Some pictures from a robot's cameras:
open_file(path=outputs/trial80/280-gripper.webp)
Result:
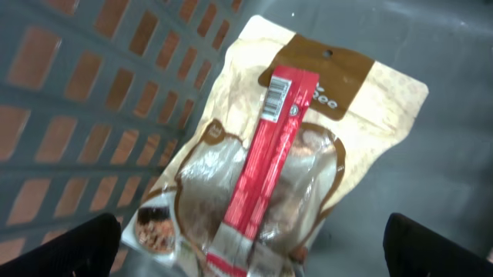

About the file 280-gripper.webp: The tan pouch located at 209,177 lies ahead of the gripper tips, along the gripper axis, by 102 mm.
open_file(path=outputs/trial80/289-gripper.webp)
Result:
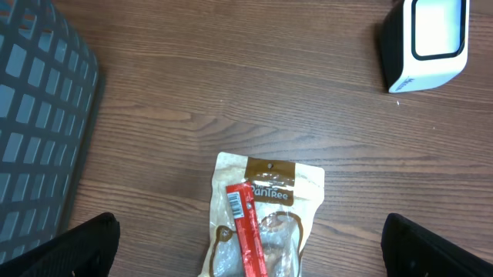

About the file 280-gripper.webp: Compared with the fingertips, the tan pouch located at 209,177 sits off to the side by 31 mm to the left.
